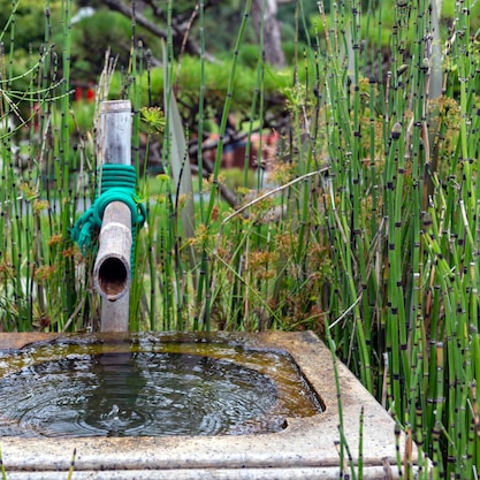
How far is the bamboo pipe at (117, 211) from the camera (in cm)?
323.7
